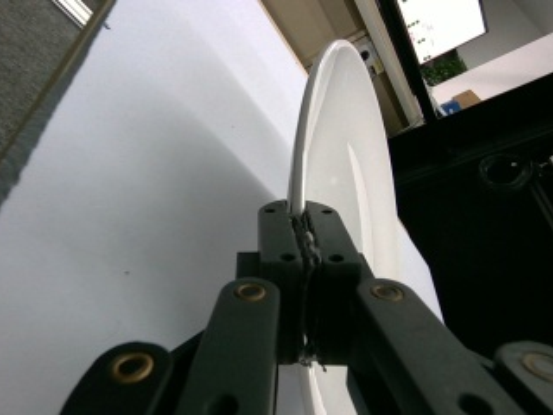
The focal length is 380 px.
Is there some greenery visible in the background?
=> Yes, there is some green foliage near the top right.
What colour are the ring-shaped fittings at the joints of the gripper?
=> Brassy gold
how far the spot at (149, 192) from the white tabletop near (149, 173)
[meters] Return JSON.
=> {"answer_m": 0.009}
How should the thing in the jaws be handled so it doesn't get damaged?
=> Grip the rim gently and lower it slowly
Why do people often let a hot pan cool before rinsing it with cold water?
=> A sudden change in temperature can warp or crack the pan.
